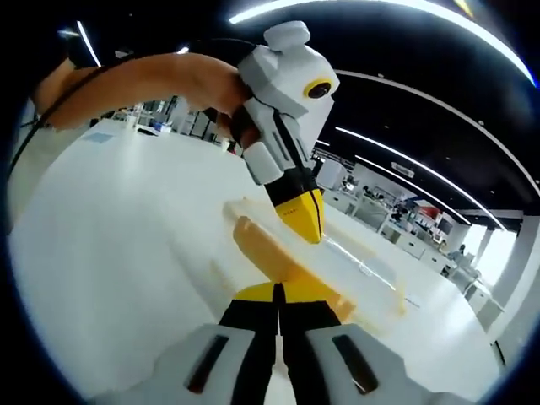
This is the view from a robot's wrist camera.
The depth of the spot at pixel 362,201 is 204.3 centimetres.
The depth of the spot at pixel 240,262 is 22.4 centimetres.
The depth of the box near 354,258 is 40.6 centimetres.
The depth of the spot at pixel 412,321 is 20.7 centimetres.
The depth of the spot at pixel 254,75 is 10.7 centimetres.
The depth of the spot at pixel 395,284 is 34.0 centimetres.
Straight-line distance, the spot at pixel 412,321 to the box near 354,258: 22.4 centimetres.
